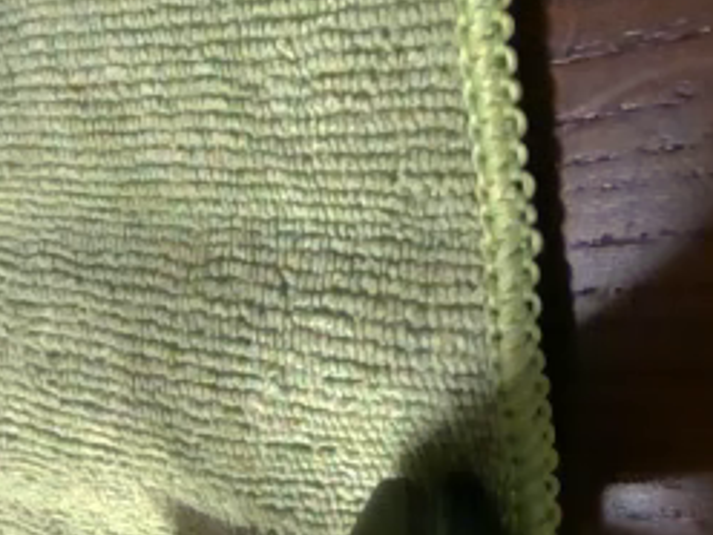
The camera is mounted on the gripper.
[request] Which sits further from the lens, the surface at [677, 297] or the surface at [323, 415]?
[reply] surface at [323, 415]
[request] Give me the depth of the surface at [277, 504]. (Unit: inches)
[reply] 4.3
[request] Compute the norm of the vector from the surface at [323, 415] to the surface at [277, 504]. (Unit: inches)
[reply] 0.6
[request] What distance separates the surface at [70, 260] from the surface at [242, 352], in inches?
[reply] 1.2
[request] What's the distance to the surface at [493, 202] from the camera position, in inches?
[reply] 3.3
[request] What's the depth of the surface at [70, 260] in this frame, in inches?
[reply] 4.7
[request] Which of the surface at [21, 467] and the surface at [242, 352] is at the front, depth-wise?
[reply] surface at [242, 352]
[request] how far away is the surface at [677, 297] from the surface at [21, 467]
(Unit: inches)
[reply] 3.9
